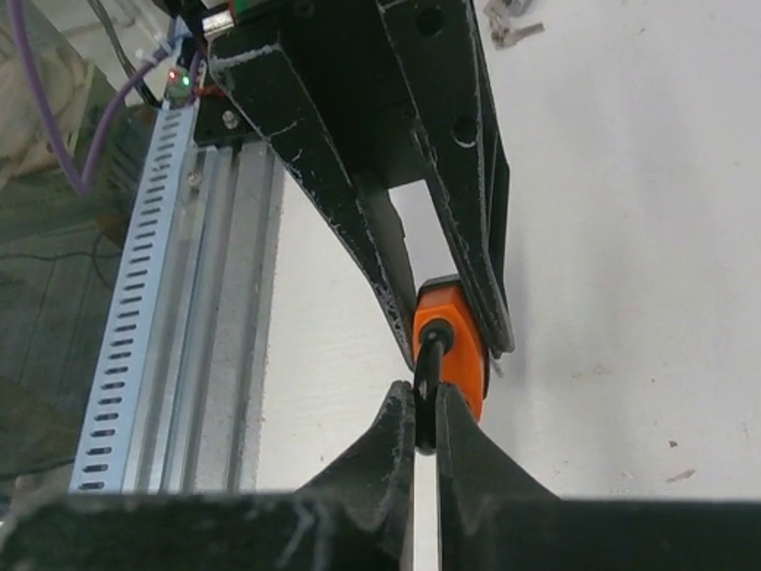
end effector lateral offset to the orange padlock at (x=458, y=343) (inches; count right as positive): 0.4
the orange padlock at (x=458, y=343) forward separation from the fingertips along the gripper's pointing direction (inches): 1.1
